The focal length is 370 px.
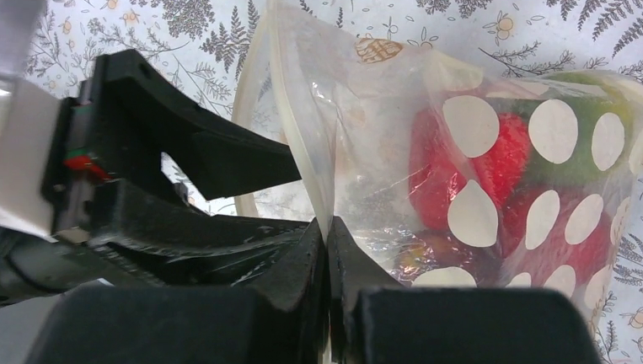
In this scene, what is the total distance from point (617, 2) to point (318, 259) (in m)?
0.30

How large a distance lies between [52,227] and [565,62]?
32.6cm

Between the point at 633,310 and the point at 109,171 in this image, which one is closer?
the point at 109,171

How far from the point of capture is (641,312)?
0.27 m

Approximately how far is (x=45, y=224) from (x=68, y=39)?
1.274 feet

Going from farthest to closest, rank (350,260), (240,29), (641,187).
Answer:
(240,29), (641,187), (350,260)

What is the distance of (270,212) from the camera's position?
35.6 cm

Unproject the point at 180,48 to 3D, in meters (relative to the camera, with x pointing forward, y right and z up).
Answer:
(0.366, -0.141, 0.134)

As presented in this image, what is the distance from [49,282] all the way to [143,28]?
0.31m

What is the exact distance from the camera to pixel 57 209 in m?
0.12

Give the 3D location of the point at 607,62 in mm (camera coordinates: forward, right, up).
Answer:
(258, 209, 87)

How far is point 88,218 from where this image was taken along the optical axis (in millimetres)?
124

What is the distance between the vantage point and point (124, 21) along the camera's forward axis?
0.38 meters

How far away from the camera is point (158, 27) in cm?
37.1

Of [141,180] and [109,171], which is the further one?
[141,180]

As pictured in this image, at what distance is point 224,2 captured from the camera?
0.35 metres

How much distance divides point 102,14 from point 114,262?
0.37 m

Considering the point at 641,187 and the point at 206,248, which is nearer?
the point at 206,248

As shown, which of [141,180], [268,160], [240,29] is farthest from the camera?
[240,29]

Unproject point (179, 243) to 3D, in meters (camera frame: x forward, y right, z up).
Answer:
(0.132, -0.051, -0.022)

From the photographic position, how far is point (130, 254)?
4.97 inches

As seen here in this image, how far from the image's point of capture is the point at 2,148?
106 mm
